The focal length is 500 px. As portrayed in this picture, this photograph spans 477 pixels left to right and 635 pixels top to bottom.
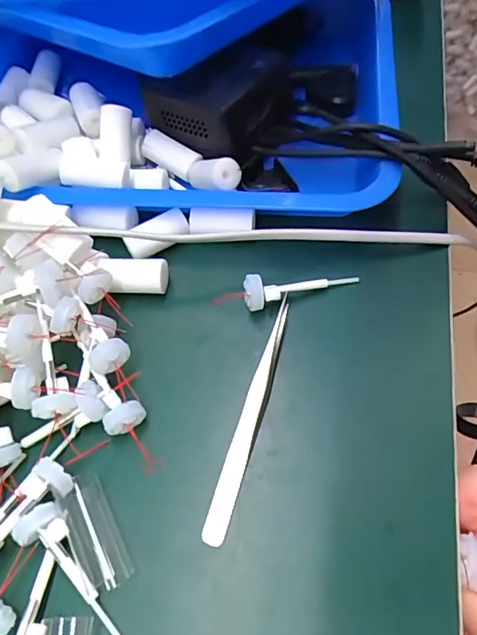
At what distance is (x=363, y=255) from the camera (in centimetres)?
29.8

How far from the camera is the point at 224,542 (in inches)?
8.91

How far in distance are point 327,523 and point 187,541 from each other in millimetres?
65

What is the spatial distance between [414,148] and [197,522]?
24.0 centimetres

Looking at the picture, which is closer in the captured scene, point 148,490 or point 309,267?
point 148,490

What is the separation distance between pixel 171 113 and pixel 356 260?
156mm

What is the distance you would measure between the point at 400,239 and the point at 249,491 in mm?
170

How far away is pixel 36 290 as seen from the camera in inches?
9.85

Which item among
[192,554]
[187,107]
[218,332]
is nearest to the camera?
[192,554]

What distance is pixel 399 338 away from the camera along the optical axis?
291mm

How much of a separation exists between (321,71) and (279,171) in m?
0.11

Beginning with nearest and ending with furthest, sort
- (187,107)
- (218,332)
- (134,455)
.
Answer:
1. (134,455)
2. (218,332)
3. (187,107)

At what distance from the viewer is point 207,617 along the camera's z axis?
0.21 metres

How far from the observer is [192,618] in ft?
0.69

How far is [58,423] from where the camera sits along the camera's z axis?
0.26 m

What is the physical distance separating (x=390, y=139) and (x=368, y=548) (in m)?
0.23

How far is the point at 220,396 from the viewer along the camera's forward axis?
267 millimetres

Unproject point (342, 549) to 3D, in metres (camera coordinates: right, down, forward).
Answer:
(0.047, 0.105, 0.224)

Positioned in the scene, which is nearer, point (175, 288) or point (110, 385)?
point (110, 385)

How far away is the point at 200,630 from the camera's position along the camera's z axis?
8.20 inches

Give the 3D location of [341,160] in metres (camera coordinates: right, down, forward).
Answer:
(0.066, -0.100, 0.316)

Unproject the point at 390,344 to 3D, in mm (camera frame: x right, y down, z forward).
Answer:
(89, 16, 289)

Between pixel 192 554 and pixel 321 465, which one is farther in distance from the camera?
pixel 321 465
